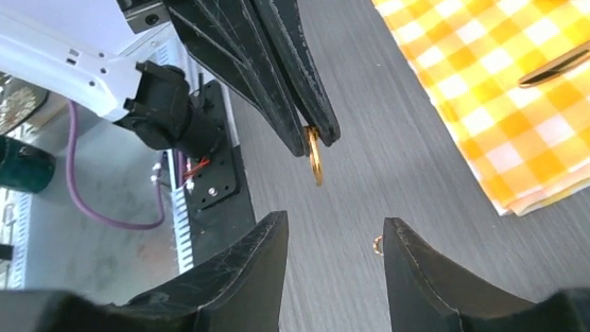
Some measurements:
Operator: What left-right shift would put the TCP in line with the orange checked cloth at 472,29?
Robot: 14.7 cm right.
Operator: how far do the fingers have to go forward to get to the orange checked cloth
Robot: 33.8 cm.
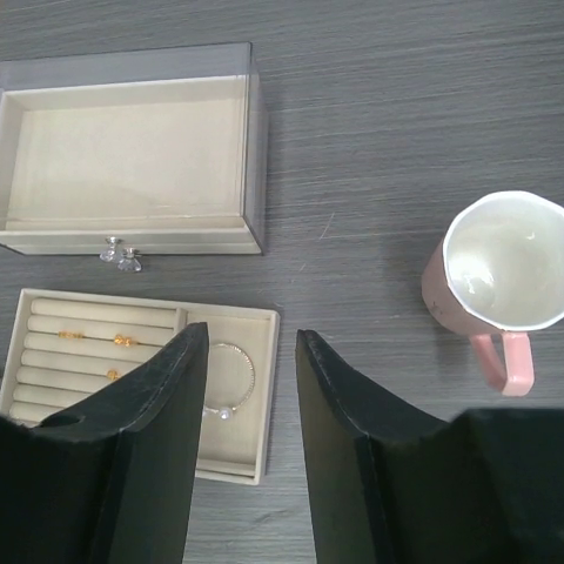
Operator: What left-right shift would put the TCP in line with the mug at 508,273?
Robot: 19.3 cm right.
Operator: how far do the fingers have to go forward to get to the mug at 508,273
Robot: 14.8 cm.
